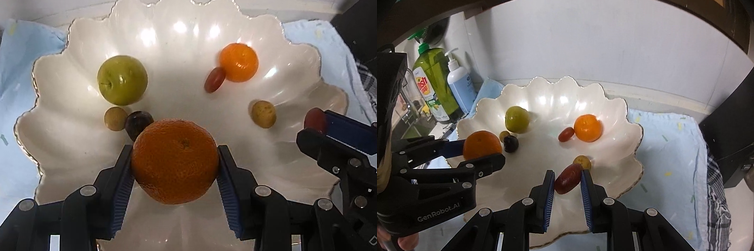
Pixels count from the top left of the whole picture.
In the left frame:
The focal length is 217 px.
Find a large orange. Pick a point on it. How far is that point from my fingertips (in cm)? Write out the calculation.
Where the fingertips would meet: at (174, 151), depth ≈ 13.1 cm
Large orange: at (175, 161), depth ≈ 9.2 cm
Ahead = object depth - fingertip depth = 9.2 - 13.1 = -3.9 cm
Right of the fingertips ≈ 0.0 cm
Down from the fingertips ≈ -0.5 cm
Straight-line distance = √(ahead² + right² + down²) = √((-3.9)² + 0.0² + (-0.5)²) = 3.9 cm
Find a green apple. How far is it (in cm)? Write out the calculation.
Position in the image: (122, 79)
Opposite edges: (122, 55), (122, 106)
Span in the image = 106 - 55 = 51 px
True span ≈ 4.7 cm
Depth = focal length · true span / span in the image = 217 · 4.7 / 51 = 20.0 cm
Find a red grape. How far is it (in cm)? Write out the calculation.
Position in the image: (214, 79)
Opposite edges: (206, 91), (222, 69)
Span in the image = √((222 - 206)² + (91 - 69)²) = 27 px
True span ≈ 2.9 cm
Depth = focal length · true span / span in the image = 217 · 2.9 / 27 = 23.3 cm
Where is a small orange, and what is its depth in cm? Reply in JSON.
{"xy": [238, 62], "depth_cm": 21.8}
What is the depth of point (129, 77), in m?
0.19
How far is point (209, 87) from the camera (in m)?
0.22
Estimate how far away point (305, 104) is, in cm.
19.2
